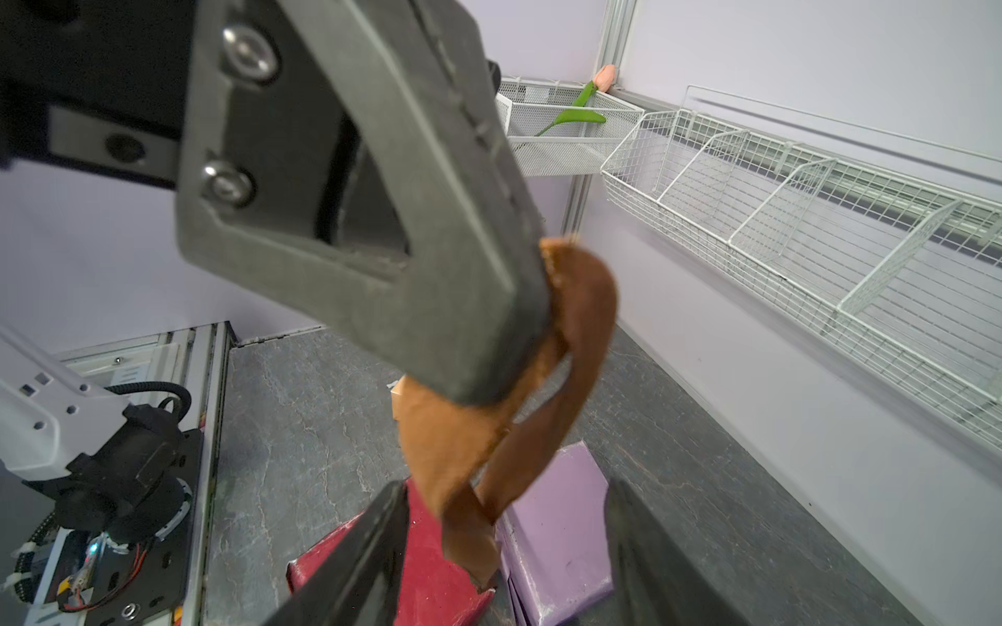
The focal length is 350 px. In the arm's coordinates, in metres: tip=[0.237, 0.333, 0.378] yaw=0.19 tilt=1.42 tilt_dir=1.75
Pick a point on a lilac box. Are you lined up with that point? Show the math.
Lilac box: at (551, 529)
Where the gripper would land if lowered vertically: (505, 504)
Offset right in the image: about 0.081 m
Offset up in the image: about 0.123 m (measured parallel to the ground, though from here the point appears below the landing spot)
Image right, in the arm's axes = (cos(yaw), sin(yaw)) = (cos(0.19), sin(0.19)) = (0.982, 0.189)
Image up, in the arm's axes = (-sin(yaw), cos(yaw)) = (-0.189, 0.982)
Move = offset right * image right + offset up * image up = 0.081 * (0.982, 0.189) + 0.123 * (-0.189, 0.982) = (0.056, 0.136) m
Goal = tip + move = (0.237, 0.333) + (0.056, 0.136) = (0.293, 0.469) m
Distance to move = sqrt(0.056^2 + 0.136^2) = 0.147 m
Lined up (within 0.02 m)? 0.147 >= 0.02, so no
